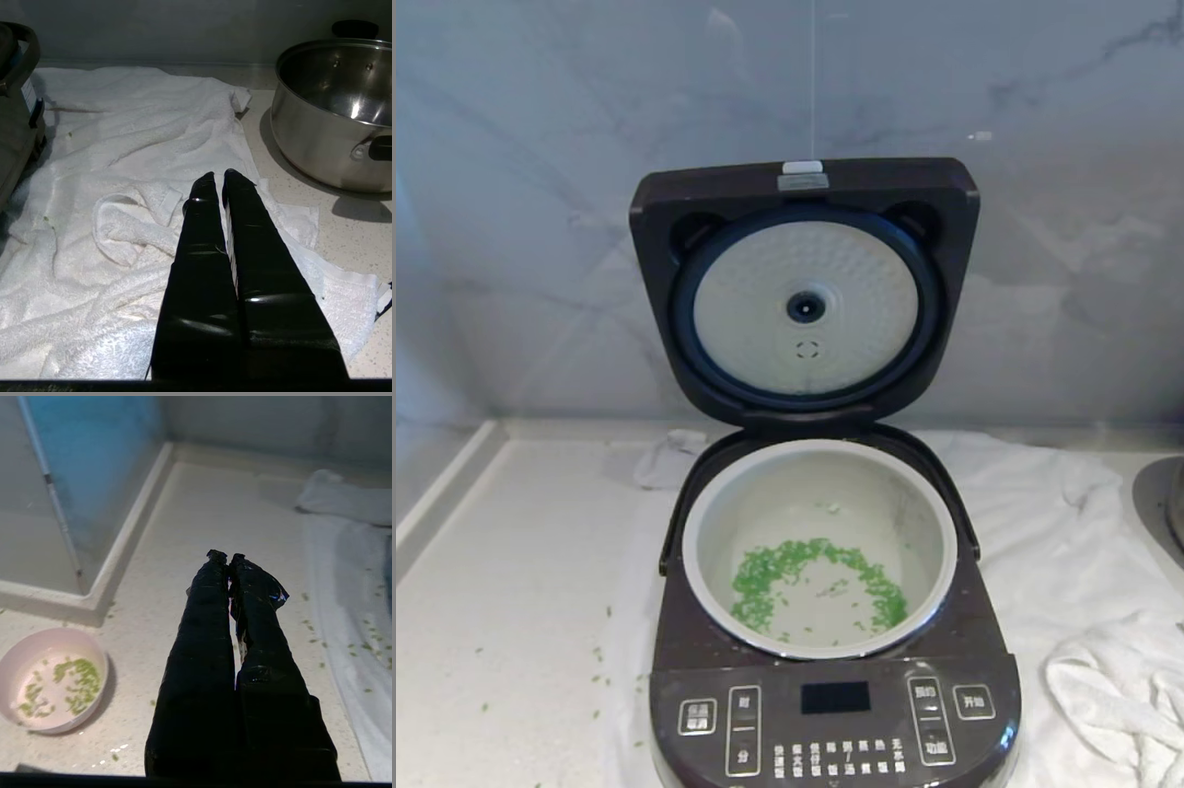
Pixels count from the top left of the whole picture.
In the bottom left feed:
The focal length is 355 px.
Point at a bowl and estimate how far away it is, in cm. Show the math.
Position in the image: (17, 662)
Edges: (28, 730), (74, 629)
Apparent size = sqrt((74 - 28)^2 + (730 - 629)^2) = 111 px
True size ≈ 11.7 cm
Distance from the camera = focal length * true size / apparent size = 355 * 11.7 / 111 = 37.4 cm
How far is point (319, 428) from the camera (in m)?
0.623
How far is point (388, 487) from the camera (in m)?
0.640
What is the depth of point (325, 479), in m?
0.642
